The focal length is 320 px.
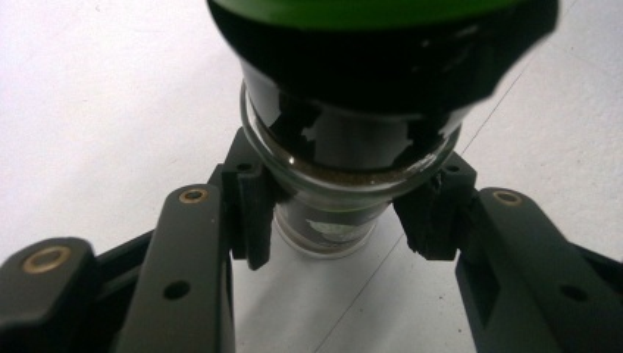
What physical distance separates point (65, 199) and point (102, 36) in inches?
3.49

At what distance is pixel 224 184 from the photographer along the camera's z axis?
0.232 ft

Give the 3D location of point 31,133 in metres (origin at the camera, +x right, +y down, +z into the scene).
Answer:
(-0.126, -0.020, 0.142)

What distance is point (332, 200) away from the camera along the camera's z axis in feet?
0.199

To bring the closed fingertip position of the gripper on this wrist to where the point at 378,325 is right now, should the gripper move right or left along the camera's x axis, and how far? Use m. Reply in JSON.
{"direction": "right", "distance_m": 0.020}

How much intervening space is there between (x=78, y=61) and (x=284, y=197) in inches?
5.91

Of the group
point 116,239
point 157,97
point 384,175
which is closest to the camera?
point 384,175

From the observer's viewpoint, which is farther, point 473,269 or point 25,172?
point 25,172

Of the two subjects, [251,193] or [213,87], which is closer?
[251,193]

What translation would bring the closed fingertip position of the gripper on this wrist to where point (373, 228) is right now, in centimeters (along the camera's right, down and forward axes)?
(2.0, 2.6, 2.1)

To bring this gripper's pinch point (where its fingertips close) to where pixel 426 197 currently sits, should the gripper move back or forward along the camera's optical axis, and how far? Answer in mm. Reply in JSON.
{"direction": "back", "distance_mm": 37}

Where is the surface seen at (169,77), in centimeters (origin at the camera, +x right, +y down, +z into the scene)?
(-7.0, -4.9, 15.6)

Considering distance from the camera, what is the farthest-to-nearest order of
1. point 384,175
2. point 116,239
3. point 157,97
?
point 157,97
point 116,239
point 384,175

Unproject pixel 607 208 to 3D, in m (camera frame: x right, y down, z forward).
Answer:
(0.129, 0.014, 0.138)

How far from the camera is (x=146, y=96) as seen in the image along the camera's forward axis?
152 mm

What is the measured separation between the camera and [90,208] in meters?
0.131

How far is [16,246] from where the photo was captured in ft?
0.409

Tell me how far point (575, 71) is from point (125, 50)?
9.18 inches

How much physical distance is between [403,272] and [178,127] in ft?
0.382

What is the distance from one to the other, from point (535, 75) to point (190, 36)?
181mm

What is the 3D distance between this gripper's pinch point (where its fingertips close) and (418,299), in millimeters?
64

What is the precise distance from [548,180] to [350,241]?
0.104 m

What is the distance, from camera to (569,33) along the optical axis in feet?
0.578

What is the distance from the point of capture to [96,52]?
0.525 feet

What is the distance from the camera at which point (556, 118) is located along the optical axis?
154 millimetres

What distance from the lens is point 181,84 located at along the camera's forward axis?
155 mm

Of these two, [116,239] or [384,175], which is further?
[116,239]
